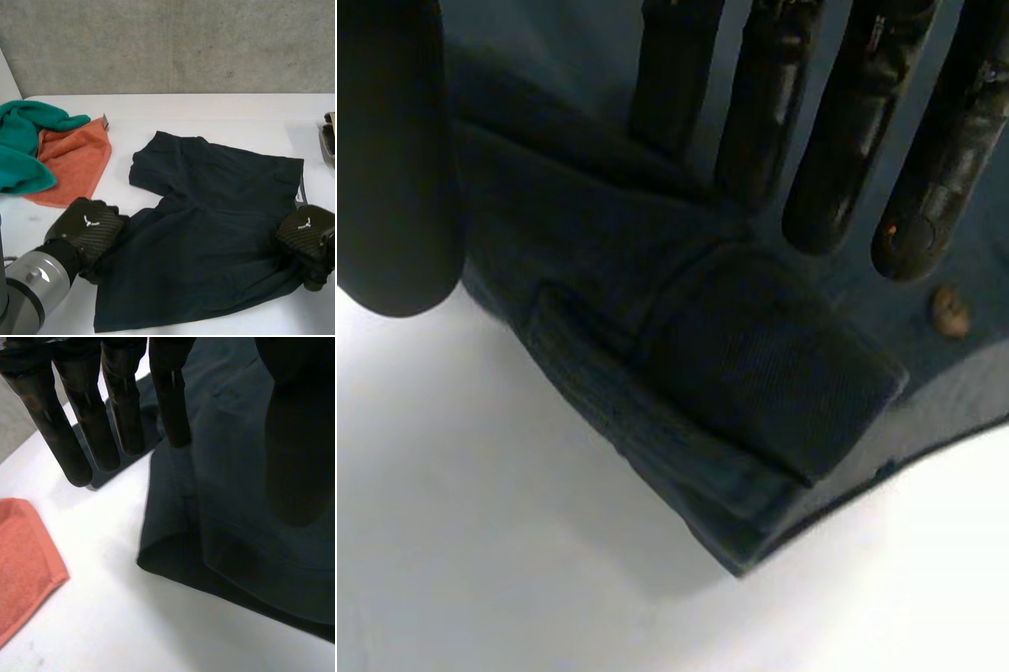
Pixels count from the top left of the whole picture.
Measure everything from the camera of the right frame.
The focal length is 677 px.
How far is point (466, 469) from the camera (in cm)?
16.6
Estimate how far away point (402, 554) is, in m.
0.154
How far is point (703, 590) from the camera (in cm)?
17.8
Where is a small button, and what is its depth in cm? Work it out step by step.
Location: (943, 311)
Endpoints: (944, 287), (954, 337)
Apparent span = √((954 − 944)² + (337 − 287)²) = 51 px
True span ≈ 1.9 cm
Distance = focal length × true span ÷ apparent span = 677 × 1.9 ÷ 51 = 25.2 cm
